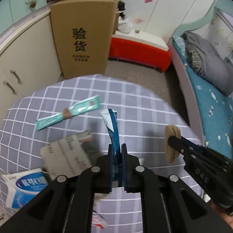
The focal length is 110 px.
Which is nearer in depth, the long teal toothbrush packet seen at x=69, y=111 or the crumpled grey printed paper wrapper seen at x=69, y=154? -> the crumpled grey printed paper wrapper
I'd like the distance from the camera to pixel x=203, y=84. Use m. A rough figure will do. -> 0.83 meters
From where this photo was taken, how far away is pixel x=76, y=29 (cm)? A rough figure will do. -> 55 centimeters
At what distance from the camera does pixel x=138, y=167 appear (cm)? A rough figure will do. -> 8 centimeters
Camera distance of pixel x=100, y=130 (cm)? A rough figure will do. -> 21 centimeters
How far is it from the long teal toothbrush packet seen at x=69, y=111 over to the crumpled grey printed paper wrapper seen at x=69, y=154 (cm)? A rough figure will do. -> 8 centimeters
